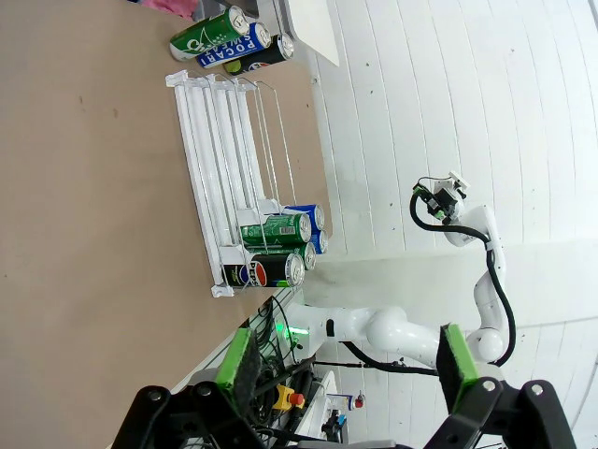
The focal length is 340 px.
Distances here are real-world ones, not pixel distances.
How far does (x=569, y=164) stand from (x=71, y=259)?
2162 mm

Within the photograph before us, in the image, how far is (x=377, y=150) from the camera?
1912mm

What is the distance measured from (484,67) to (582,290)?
1473mm

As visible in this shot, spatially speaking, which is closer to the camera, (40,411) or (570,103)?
(40,411)

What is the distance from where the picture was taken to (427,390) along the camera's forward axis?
204.6 centimetres

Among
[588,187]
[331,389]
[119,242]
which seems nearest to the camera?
[119,242]

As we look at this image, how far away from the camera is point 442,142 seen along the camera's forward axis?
175.2cm

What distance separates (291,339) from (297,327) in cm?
4.5

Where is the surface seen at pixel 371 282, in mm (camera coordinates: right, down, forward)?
(467, 345, 2085)

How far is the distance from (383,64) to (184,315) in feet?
5.934

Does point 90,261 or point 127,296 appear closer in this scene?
point 90,261

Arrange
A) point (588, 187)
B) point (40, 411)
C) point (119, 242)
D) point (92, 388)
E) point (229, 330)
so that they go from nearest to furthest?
point (40, 411) → point (92, 388) → point (119, 242) → point (229, 330) → point (588, 187)

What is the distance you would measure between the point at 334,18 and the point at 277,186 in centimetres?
159.1

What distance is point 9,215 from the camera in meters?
0.257

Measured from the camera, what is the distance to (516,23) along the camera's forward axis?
4.556 feet

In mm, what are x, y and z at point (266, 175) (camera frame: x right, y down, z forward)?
(-70, -120, 767)

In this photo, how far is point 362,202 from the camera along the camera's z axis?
2029 millimetres

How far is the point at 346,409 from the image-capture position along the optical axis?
1.271 meters

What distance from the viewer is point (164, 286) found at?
0.468 meters

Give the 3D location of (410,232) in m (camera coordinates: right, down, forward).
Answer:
(0.670, 0.026, 1.930)

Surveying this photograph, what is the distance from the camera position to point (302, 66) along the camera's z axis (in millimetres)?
1013

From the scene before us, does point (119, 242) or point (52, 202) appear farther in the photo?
point (119, 242)

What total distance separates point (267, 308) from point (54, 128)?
2.641ft
